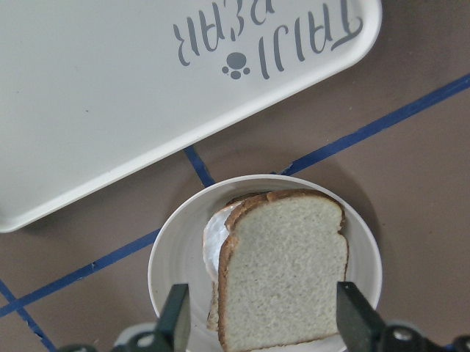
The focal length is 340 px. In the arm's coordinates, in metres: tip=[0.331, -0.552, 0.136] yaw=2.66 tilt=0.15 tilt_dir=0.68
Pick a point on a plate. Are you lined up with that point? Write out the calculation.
Plate: at (175, 263)
Where the gripper would land: (260, 221)
Gap right in the picture ≈ -0.077 m
Gap up in the picture ≈ -0.054 m
Picture right, in the arm's axes = (cos(yaw), sin(yaw)) = (cos(2.66), sin(2.66)) = (-0.886, 0.463)
Picture up, in the arm's axes = (-sin(yaw), cos(yaw)) = (-0.463, -0.886)
Move = gap right × picture right + gap up × picture up = -0.077 × (-0.886, 0.463) + (-0.054) × (-0.463, -0.886) = (0.093, 0.012) m
New position = tip + move = (0.331, -0.552) + (0.093, 0.012) = (0.424, -0.540) m
Length of the move = √(0.093² + 0.012²) = 0.094 m
Lined up (within 0.02 m)? 0.094 ≥ 0.02, so no
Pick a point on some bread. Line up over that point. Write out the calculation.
Bread: at (283, 260)
Where the gripper would land: (260, 221)
Gap right in the picture ≈ 0.018 m
Gap up in the picture ≈ -0.034 m
Picture right, in the arm's axes = (cos(yaw), sin(yaw)) = (cos(2.66), sin(2.66)) = (-0.886, 0.463)
Picture up, in the arm's axes = (-sin(yaw), cos(yaw)) = (-0.463, -0.886)
Move = gap right × picture right + gap up × picture up = 0.018 × (-0.886, 0.463) + (-0.034) × (-0.463, -0.886) = (0.000, 0.038) m
New position = tip + move = (0.331, -0.552) + (0.000, 0.038) = (0.331, -0.514) m
Length of the move = √(0.000² + 0.038²) = 0.038 m
Lined up before moving (within 0.02 m)? 0.038 ≥ 0.02, so no
